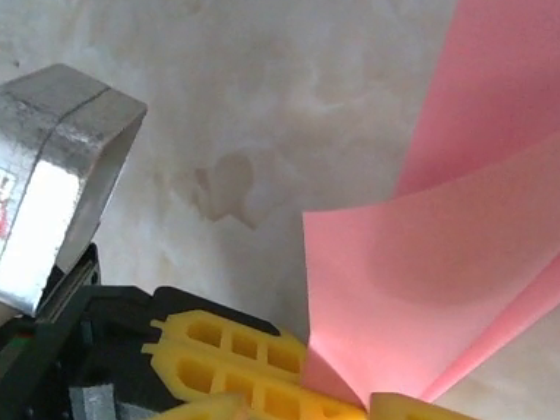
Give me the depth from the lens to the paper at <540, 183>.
121 mm
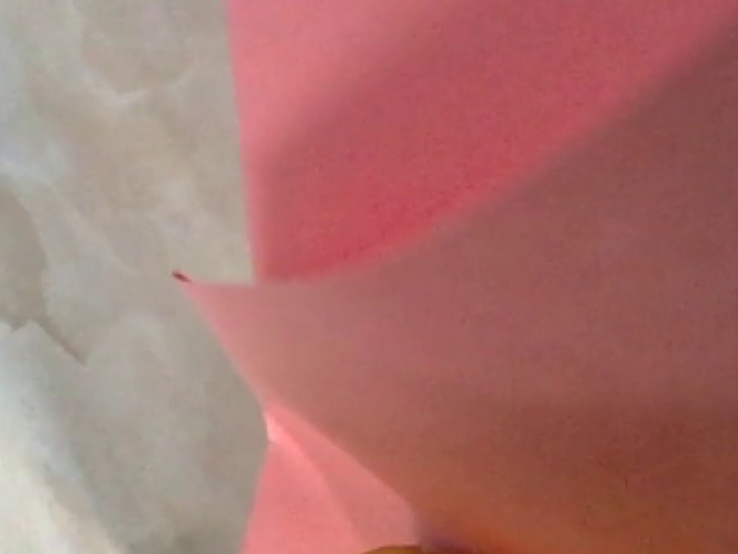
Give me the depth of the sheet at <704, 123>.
54 mm
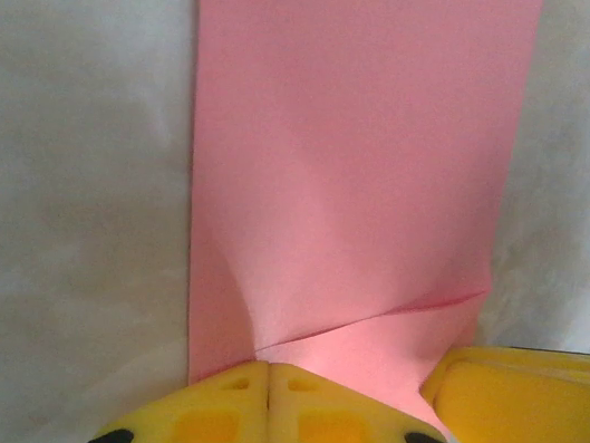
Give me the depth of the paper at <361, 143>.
93 mm
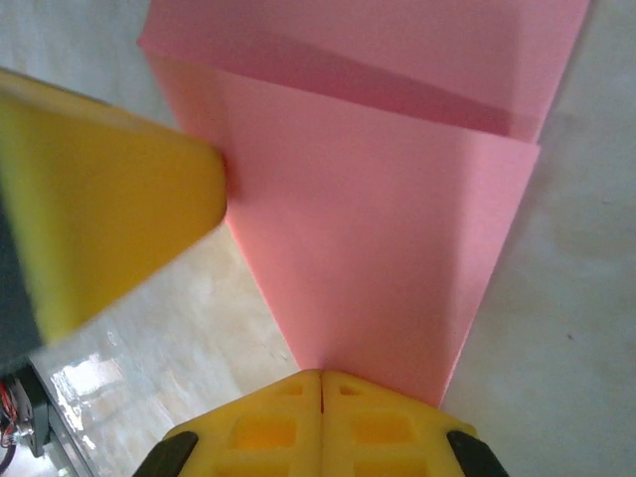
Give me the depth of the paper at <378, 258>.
76 mm
